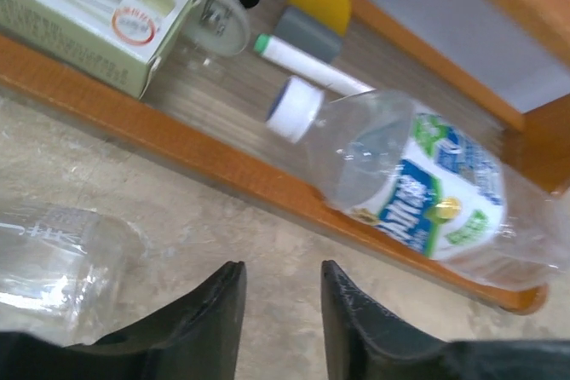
Q1. Which has less clearance from the photo's bottom edge, the bottle seen at (405,174) or the white cap seen at (299,101)?
A1. the bottle

Q2. Were the white cap seen at (299,101) and the bottle seen at (405,174) swapped, would the camera then see the bottle seen at (405,174) to the right or left of the white cap seen at (299,101)?
A2. left

Q3. Turn the photo upside down with a half-turn. Is the bottle seen at (405,174) then to the right or left of the white cap seen at (299,101)?
A3. left

Q4. In top-left-origin pixel coordinates, would checking whether the y of the white cap seen at (299,101) exceeds the y of the bottle seen at (405,174) return true?
A4. no

